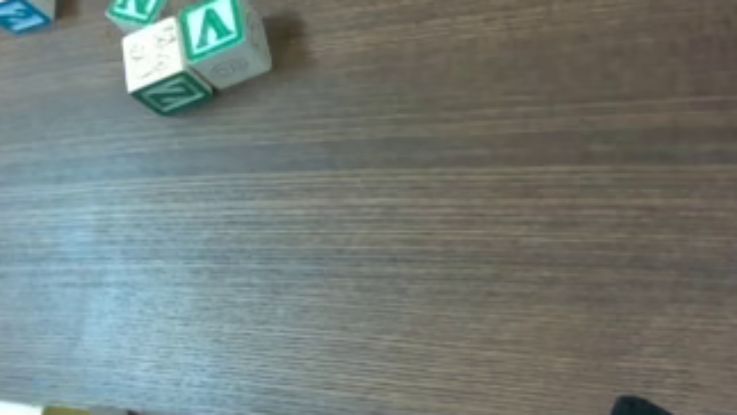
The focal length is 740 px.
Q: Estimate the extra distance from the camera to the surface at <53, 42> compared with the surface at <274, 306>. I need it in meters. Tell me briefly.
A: By about 0.078 m.
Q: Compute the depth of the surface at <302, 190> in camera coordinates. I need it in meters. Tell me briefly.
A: About 0.317 m.
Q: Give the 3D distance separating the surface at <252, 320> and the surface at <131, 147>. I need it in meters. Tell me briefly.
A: 0.110 m
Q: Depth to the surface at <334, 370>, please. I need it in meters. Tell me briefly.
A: Roughly 0.293 m from the viewpoint.
